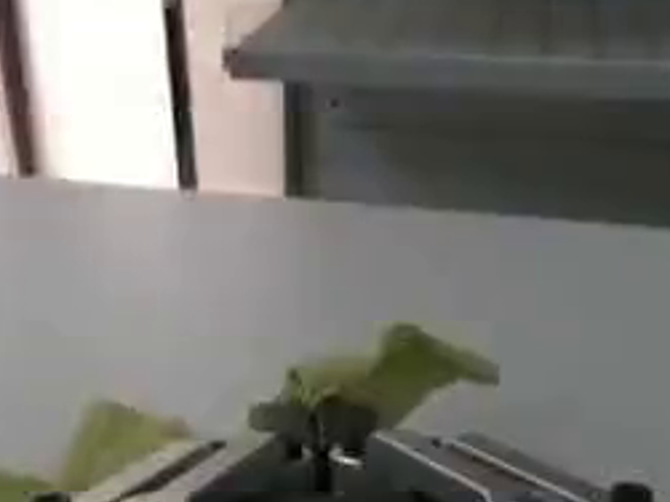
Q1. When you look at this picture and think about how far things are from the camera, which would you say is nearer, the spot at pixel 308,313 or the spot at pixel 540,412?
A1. spot at pixel 540,412

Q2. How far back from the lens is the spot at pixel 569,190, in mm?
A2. 1377

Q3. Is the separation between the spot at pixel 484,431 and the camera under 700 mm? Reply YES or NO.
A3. YES.

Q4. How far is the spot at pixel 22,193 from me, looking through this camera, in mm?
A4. 507

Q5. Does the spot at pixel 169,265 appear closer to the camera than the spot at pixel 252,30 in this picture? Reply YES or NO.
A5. YES.

